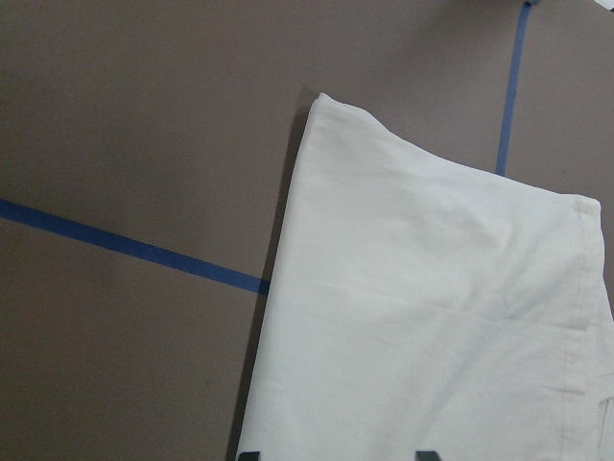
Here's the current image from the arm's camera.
point (8, 295) vs point (581, 336) nearer: point (8, 295)
point (492, 155) to point (229, 433) straight line (cm): 31.0
point (505, 365) camera distance (cm): 35.8
point (492, 155) depth estimate (cm): 39.5
lens-to-point (229, 433) distance (cm): 27.8
point (135, 161) range from camera (cm): 28.7
3D dist point (8, 295) to point (581, 336) (cm): 43.4
